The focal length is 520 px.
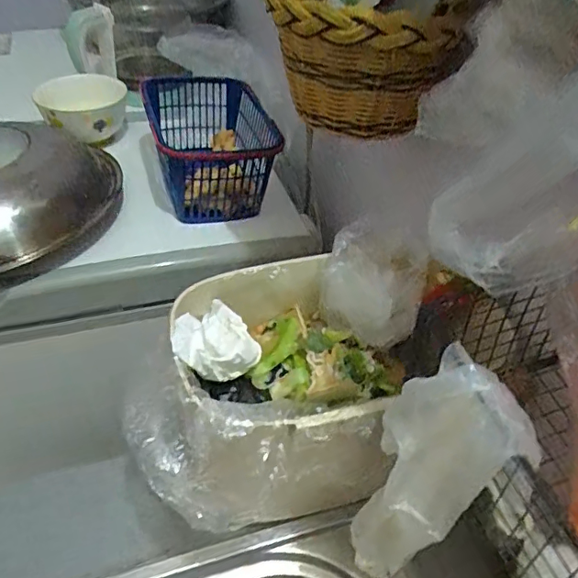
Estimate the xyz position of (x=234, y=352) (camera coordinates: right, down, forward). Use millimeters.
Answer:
(-39, 45, 369)

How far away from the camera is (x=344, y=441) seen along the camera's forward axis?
328 mm

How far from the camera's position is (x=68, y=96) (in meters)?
0.828

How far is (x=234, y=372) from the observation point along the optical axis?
386 millimetres

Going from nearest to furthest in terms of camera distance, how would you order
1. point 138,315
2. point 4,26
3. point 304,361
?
point 304,361, point 138,315, point 4,26

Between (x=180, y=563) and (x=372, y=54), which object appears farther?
(x=180, y=563)

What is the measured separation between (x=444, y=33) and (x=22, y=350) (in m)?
0.556

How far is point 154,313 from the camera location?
64.9cm

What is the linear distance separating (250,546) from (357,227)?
0.291 m

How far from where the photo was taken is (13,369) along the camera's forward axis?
62.5cm

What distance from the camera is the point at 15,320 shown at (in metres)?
0.588

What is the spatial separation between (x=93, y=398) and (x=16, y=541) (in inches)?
9.46

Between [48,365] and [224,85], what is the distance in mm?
461

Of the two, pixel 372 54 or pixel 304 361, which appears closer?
pixel 372 54

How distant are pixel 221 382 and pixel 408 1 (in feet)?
0.952

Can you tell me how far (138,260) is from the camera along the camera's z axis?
1.980ft

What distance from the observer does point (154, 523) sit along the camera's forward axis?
464 millimetres

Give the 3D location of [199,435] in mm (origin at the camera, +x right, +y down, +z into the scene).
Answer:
(-56, 92, 327)

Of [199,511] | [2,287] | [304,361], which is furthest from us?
[2,287]

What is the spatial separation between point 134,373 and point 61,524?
0.812ft

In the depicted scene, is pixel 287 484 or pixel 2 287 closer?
pixel 287 484

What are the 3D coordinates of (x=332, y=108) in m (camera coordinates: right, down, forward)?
(0.036, -0.150, 0.433)

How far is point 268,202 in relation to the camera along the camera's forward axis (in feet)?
2.304
